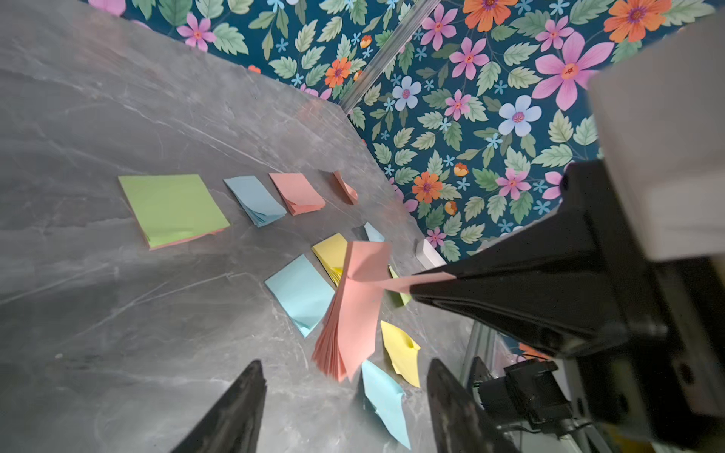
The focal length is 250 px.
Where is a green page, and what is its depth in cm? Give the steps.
Pixel: (175, 208)
Edges: (136, 218), (205, 186)
Apparent size = sqrt((205 - 136)^2 + (218 - 186)^2) = 76 px
Actual size ≈ 7.7 cm
Depth = focal length * actual size / apparent size = 250 * 7.7 / 76 = 25.3 cm
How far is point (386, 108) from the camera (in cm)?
79.7
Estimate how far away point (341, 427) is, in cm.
26.7
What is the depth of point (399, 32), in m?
0.71
